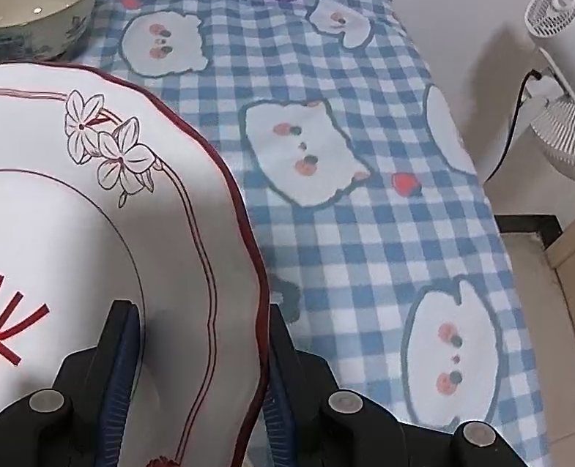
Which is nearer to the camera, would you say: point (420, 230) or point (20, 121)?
Pretty sure it's point (20, 121).

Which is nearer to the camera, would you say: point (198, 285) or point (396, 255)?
Pretty sure it's point (198, 285).

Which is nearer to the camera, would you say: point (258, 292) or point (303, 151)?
Pretty sure it's point (258, 292).

